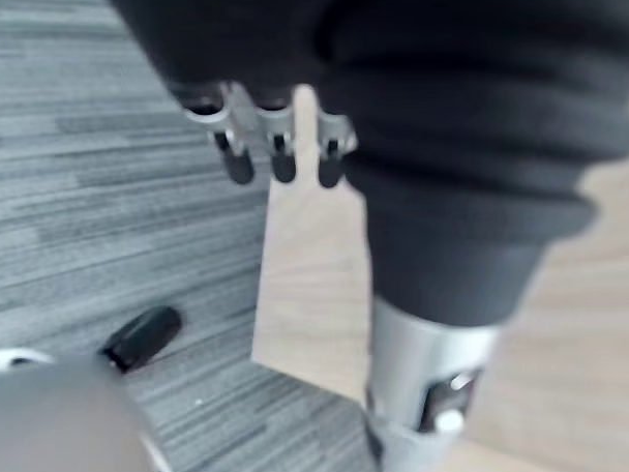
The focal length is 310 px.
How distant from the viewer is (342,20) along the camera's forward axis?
0.154ft

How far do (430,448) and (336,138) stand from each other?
114mm

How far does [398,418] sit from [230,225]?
594 millimetres

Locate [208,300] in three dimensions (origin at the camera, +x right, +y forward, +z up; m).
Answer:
(-0.197, 0.587, -0.120)

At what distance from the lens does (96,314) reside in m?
0.51

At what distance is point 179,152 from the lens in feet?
2.03

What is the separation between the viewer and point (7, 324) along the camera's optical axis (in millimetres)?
463

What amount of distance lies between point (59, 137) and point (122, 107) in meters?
0.11

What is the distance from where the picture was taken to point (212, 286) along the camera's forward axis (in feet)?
1.95

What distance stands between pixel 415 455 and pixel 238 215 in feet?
1.98

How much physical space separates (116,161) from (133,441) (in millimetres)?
512

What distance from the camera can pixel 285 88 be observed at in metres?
0.08

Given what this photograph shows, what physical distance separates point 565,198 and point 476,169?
0.02 metres

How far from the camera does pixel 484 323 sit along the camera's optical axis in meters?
0.06

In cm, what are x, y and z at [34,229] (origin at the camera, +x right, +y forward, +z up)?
(-43.2, 50.2, 1.0)

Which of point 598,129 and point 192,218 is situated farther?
point 192,218

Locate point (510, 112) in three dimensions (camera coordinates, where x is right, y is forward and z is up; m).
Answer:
(0.027, 0.043, 0.017)

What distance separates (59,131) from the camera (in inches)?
21.35

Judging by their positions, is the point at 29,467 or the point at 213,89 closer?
the point at 213,89

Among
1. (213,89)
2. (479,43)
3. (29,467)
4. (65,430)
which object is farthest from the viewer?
(65,430)

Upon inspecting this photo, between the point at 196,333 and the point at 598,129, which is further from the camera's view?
the point at 196,333

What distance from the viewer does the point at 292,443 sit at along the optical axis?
59.6cm

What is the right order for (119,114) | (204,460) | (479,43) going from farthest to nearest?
(119,114) → (204,460) → (479,43)
